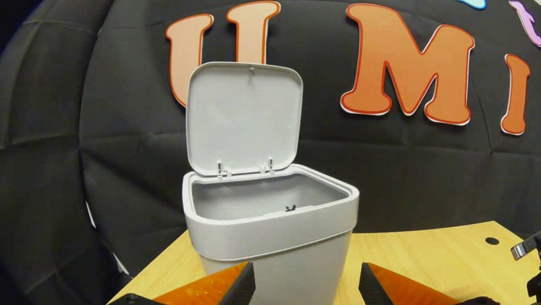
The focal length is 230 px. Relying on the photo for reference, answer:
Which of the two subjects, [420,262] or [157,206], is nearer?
[420,262]

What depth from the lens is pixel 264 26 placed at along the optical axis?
482mm

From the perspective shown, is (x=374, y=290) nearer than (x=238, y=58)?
Yes

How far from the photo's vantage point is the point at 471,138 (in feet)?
1.511

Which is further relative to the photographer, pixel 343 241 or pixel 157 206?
pixel 157 206

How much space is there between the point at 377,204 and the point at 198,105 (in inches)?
22.48

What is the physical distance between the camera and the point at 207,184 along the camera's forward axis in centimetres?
42.3

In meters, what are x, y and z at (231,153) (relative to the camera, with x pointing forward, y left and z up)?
(0.435, 0.077, -0.001)

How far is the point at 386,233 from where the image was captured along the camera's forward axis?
638mm

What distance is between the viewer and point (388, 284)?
94mm

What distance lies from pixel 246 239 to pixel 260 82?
0.318 meters

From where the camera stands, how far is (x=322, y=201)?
0.403 m

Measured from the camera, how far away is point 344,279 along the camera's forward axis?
17.83 inches

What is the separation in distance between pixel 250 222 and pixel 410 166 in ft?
1.723

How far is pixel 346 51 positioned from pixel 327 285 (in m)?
0.568

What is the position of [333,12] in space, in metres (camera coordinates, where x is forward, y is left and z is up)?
(0.448, -0.140, 0.411)

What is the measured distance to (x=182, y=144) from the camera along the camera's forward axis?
0.665 metres
